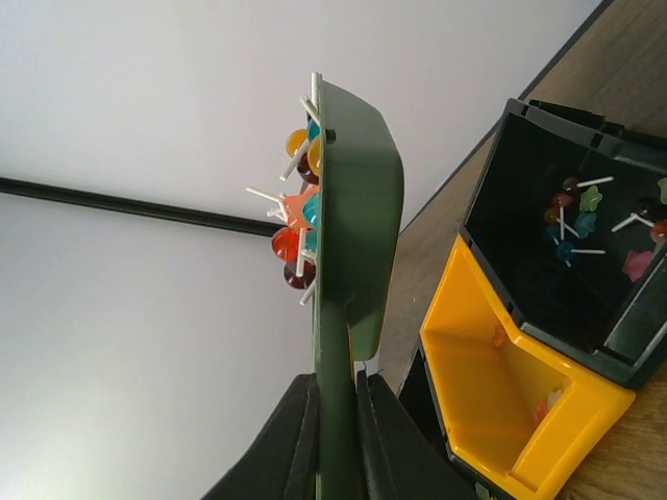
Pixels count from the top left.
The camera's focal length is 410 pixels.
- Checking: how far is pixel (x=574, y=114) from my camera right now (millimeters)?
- The camera is separated from pixel (x=574, y=114) by 280 millimeters.
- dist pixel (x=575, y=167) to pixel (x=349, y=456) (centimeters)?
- Pixel (x=349, y=456) lies at a distance from pixel (x=575, y=167) of about 34.8 centimeters.
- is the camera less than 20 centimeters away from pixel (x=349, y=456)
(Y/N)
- Y
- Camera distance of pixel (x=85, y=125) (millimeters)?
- Along the camera's viewing axis, pixel (x=85, y=125) is 681 millimeters out.
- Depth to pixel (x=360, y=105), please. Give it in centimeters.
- The range from the camera to pixel (x=360, y=105) is 13.4 centimeters.
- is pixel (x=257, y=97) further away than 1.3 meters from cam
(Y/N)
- N
